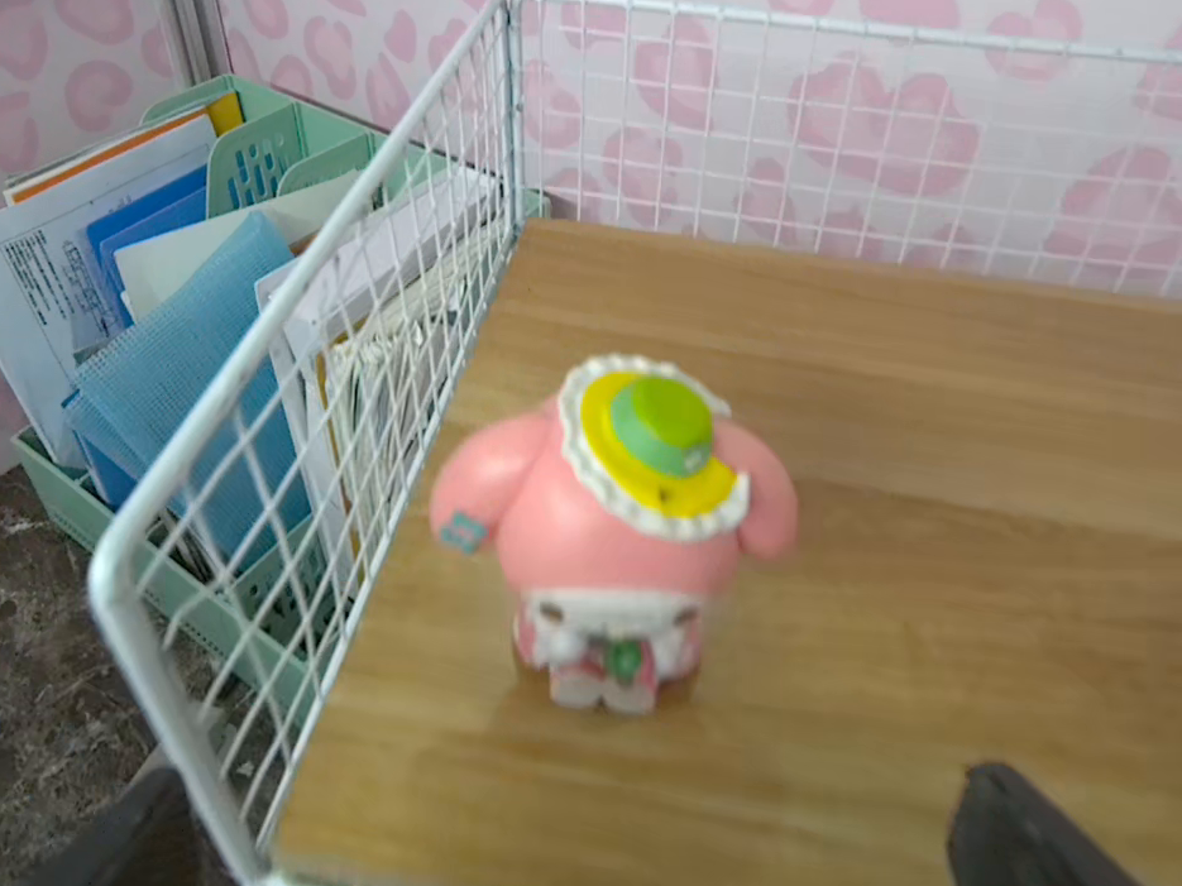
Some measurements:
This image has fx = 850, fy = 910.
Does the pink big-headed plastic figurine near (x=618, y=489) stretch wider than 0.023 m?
Yes
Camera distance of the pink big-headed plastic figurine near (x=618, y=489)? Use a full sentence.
In this image, the depth of the pink big-headed plastic figurine near (x=618, y=489) is roughly 0.121 m.
